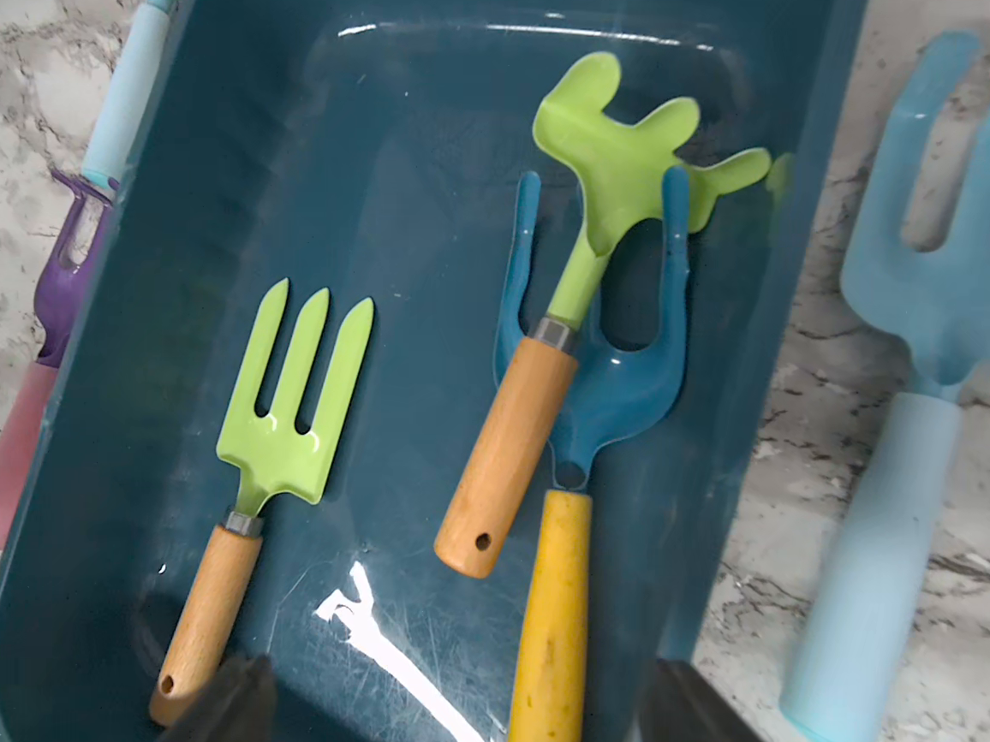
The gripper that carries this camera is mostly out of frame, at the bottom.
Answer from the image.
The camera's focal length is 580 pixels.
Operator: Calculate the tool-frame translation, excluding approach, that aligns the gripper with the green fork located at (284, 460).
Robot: Left by 7.2 centimeters, then down by 6.2 centimeters
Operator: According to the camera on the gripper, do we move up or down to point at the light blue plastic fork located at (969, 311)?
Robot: Up
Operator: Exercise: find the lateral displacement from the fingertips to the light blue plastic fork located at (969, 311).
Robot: Right by 16.2 centimeters
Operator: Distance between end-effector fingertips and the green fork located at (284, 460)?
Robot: 18.1 centimeters
